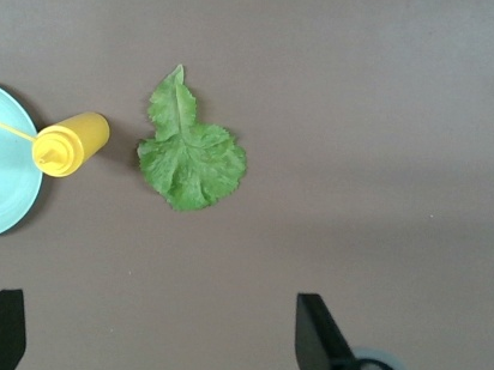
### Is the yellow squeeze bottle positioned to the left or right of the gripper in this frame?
left

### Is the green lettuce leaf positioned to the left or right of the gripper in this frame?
right

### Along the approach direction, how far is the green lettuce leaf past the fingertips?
390 mm

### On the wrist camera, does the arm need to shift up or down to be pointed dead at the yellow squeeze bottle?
up

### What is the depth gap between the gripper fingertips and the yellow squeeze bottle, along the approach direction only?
252 mm

